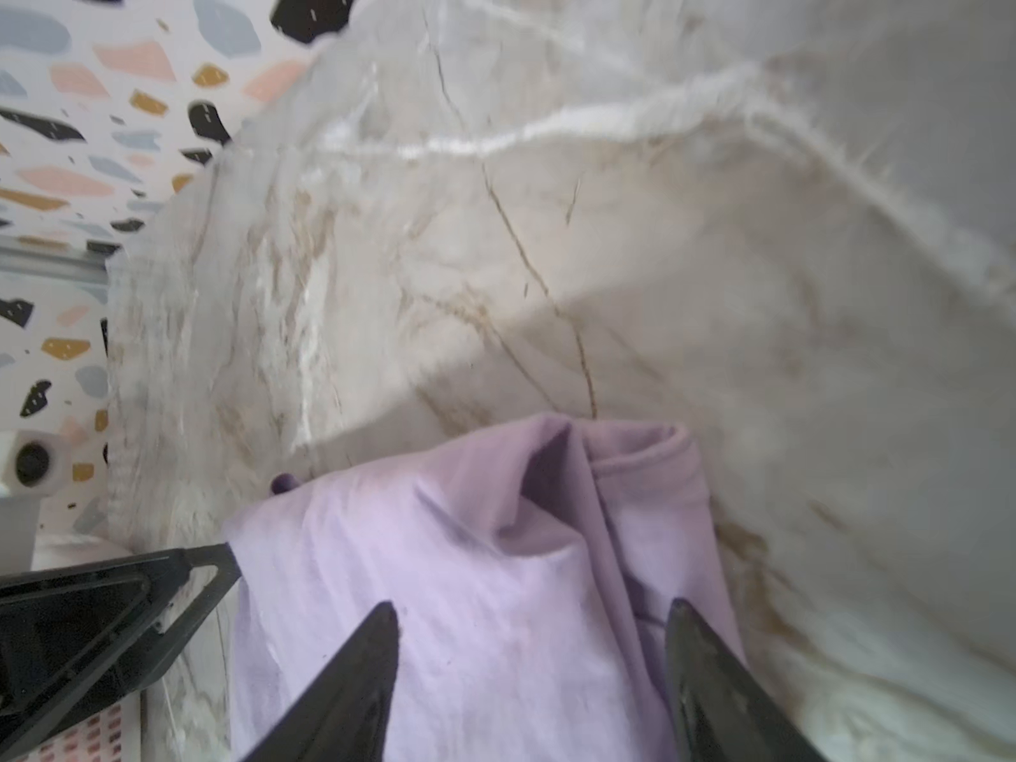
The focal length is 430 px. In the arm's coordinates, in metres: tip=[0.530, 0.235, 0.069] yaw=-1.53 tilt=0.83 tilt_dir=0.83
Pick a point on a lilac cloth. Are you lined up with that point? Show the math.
Lilac cloth: at (555, 678)
Where the gripper would land, going straight down: (553, 606)
Gap right in the picture ≈ -0.002 m
Gap up in the picture ≈ -0.017 m
Picture right, in the arm's axes = (cos(yaw), sin(yaw)) = (cos(-1.53), sin(-1.53)) = (0.041, -0.999)
Picture up, in the arm's axes = (-sin(yaw), cos(yaw)) = (0.999, 0.041)
Move = gap right * picture right + gap up * picture up = -0.002 * (0.041, -0.999) + (-0.017) * (0.999, 0.041) = (-0.017, 0.001) m
Target = tip + move = (0.530, 0.235) + (-0.017, 0.001) = (0.513, 0.236) m
Length of the move = sqrt((-0.017)^2 + 0.001^2) = 0.017 m
Lined up (within 0.02 m)? 0.017 < 0.02, so yes
